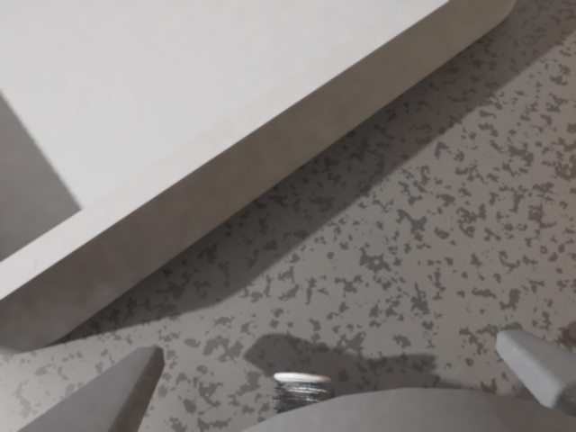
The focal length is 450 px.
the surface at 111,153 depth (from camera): 14.6cm
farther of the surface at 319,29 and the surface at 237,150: the surface at 319,29
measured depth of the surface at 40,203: 13.9cm
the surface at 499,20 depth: 17.1cm
